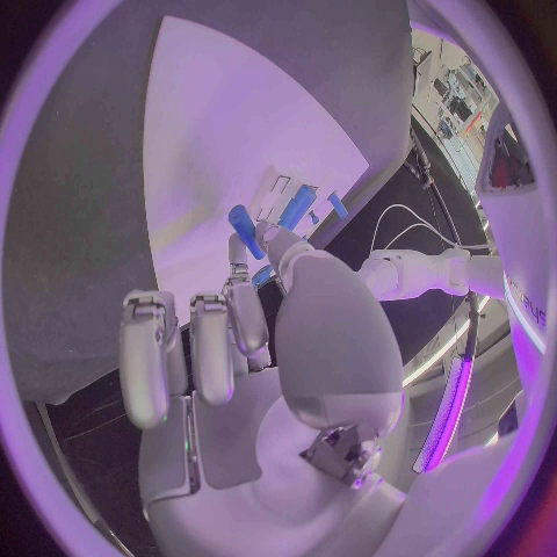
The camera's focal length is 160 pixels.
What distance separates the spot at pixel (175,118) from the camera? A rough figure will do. 6 centimetres
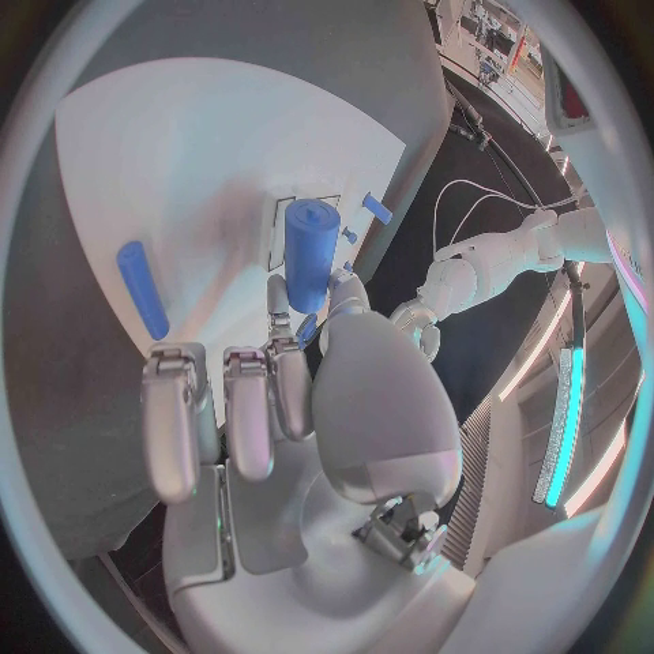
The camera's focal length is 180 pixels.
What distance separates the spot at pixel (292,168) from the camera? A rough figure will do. 12 centimetres
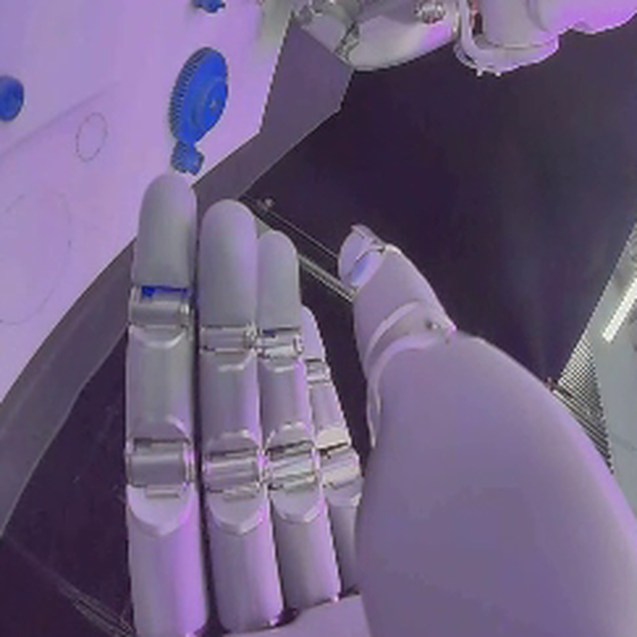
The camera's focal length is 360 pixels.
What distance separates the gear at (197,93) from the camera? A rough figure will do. 24 centimetres
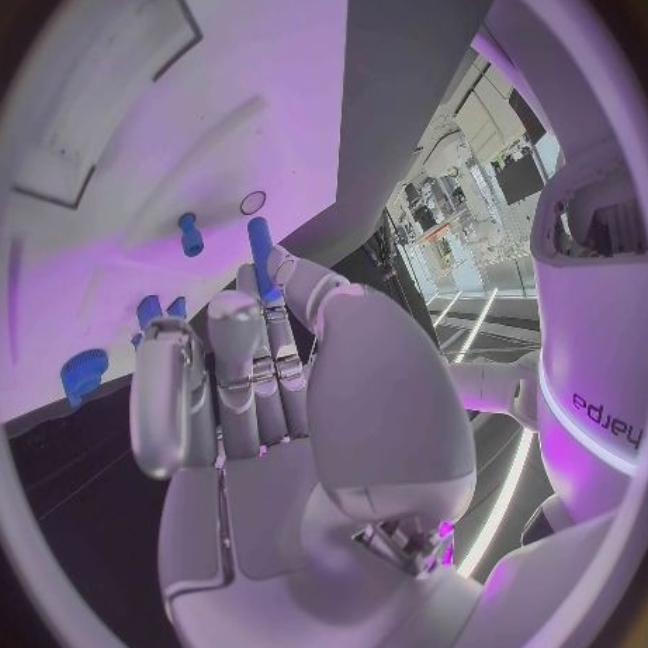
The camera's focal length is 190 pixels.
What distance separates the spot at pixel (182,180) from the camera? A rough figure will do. 8 centimetres
